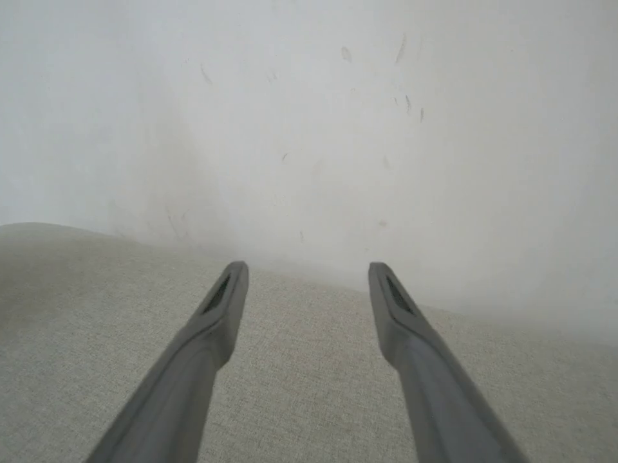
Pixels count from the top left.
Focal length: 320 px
pixel (x=212, y=210) camera depth = 54.9 centimetres.
nearest pick (pixel (x=598, y=298), pixel (x=542, y=108)) = Pixel (x=542, y=108).
pixel (x=423, y=161) to pixel (x=210, y=355) dist = 37.6 centimetres.
pixel (x=423, y=161) depth = 39.5 centimetres.
